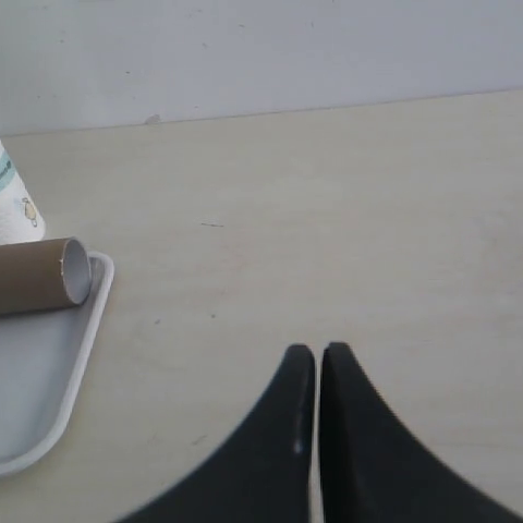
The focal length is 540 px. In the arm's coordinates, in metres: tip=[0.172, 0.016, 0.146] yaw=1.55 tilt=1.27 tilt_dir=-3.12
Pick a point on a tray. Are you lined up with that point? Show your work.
Tray: pixel (32, 356)
Where the gripper would land if lowered vertically: below the image
Offset right in the image ≈ -0.211 m
Offset up in the image ≈ 0.163 m
Image right, in the arm's axes = (cos(yaw), sin(yaw)) = (cos(1.55), sin(1.55)) = (0.021, 1.000)
Image up, in the arm's axes = (-sin(yaw), cos(yaw)) = (-1.000, 0.021)
Move = offset right * image right + offset up * image up = -0.211 * (0.021, 1.000) + 0.163 * (-1.000, 0.021) = (-0.167, -0.208) m
New position = tip + move = (0.172, 0.016) + (-0.167, -0.208) = (0.005, -0.192) m
Length of the move = sqrt((-0.167)^2 + (-0.208)^2) = 0.267 m
Lined up (within 0.02 m)? 0.267 >= 0.02, so no
